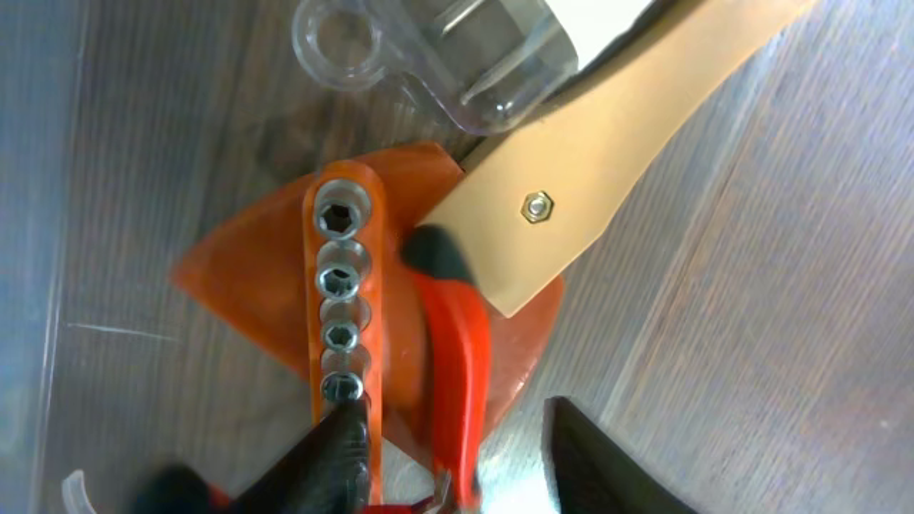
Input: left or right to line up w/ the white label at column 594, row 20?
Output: The white label at column 594, row 20? right.
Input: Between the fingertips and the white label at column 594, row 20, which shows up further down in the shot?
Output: The fingertips are further down in the shot.
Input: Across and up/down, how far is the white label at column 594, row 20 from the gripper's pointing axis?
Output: It's 2.9 centimeters to the right and 7.4 centimeters up in the gripper's frame.
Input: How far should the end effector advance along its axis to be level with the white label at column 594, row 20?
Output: 3.6 centimeters more.
